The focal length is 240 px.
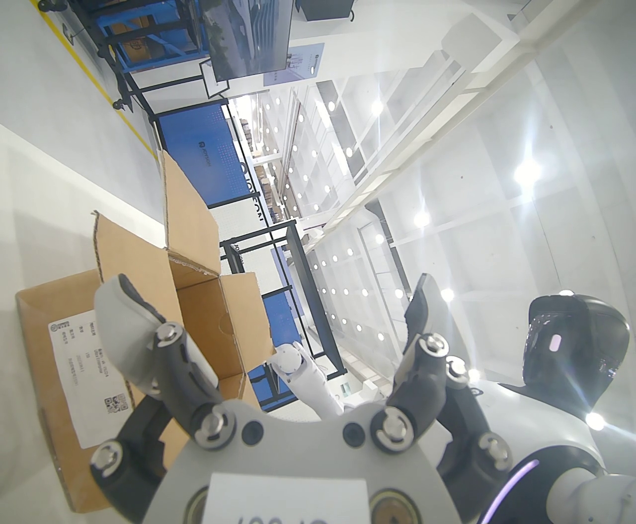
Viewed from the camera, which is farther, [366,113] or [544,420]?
[366,113]

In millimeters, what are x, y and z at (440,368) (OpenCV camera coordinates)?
(43, 32, 73)

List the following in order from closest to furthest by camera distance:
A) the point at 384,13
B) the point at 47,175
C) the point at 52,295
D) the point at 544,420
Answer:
the point at 52,295 → the point at 47,175 → the point at 544,420 → the point at 384,13

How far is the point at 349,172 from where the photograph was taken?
5909mm

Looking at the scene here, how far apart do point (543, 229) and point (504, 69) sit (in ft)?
9.04

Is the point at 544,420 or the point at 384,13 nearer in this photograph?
the point at 544,420

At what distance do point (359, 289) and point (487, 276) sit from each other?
10.970 feet

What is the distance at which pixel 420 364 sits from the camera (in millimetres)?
73

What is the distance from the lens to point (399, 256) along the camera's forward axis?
621.2 cm

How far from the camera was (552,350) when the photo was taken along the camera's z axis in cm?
46.3

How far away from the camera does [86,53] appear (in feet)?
5.77

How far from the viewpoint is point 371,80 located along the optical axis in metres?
4.57

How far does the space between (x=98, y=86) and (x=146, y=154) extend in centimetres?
83.0

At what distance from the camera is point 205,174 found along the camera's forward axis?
10.454 ft

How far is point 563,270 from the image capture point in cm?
379.7

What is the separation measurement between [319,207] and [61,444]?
6713 mm

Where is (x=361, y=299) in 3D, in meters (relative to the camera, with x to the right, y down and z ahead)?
(1.758, 1.006, 7.210)

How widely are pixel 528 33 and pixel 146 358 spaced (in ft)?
16.95

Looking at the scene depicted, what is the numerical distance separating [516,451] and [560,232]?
17.566ft

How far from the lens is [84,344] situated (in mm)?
206

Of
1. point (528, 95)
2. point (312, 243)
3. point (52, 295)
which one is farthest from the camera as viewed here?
point (312, 243)

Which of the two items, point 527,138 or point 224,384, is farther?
point 527,138

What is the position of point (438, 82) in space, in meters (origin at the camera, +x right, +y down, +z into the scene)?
(2.331, -3.181, 3.895)
